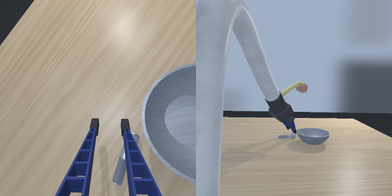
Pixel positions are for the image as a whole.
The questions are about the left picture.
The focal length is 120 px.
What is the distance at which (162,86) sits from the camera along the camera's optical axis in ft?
0.406

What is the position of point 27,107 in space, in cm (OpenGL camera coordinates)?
(-12.0, -1.6, -21.8)

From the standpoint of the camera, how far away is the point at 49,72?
0.218 meters

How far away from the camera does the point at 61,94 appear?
0.652ft

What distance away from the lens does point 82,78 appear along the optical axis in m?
0.191

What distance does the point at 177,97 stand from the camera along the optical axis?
13.3 centimetres

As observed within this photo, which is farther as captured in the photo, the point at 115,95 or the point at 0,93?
the point at 0,93

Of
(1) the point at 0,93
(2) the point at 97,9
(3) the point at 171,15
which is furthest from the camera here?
(1) the point at 0,93

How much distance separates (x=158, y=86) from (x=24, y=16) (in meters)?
0.325

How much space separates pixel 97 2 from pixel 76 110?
0.642 feet

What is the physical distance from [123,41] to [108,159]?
169 mm

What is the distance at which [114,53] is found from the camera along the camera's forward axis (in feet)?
0.592

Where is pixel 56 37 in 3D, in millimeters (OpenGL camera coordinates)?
(-76, 114, -231)

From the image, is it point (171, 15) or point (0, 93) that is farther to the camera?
point (0, 93)

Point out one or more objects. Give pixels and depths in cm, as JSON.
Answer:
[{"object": "bolt", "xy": [122, 164], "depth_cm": 13.0}]

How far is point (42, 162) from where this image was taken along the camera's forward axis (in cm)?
18.4

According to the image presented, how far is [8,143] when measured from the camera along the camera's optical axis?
21.5 cm

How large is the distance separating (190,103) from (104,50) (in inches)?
5.48
